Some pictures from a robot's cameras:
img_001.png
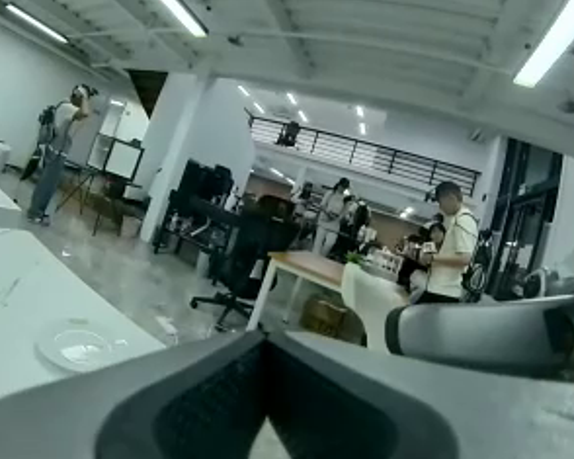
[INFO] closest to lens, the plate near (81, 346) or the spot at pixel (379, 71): the plate near (81, 346)
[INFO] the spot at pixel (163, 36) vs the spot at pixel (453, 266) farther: the spot at pixel (163, 36)
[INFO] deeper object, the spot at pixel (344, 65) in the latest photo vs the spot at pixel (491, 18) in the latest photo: the spot at pixel (344, 65) in the latest photo
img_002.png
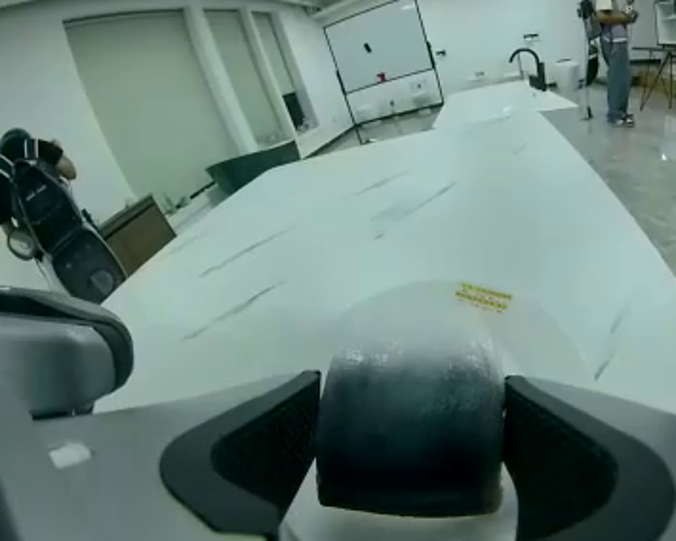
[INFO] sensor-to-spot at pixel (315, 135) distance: 496 cm
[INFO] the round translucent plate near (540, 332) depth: 13 cm
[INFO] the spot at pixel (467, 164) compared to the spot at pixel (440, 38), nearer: the spot at pixel (467, 164)
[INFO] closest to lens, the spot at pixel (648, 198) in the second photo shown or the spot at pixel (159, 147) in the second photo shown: the spot at pixel (648, 198) in the second photo shown
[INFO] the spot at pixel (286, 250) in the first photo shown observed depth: 248 cm
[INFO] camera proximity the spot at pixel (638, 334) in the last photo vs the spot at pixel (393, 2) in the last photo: the spot at pixel (638, 334) in the last photo
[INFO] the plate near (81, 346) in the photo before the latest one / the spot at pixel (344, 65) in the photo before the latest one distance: 363 cm
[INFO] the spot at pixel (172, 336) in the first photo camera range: 196 cm
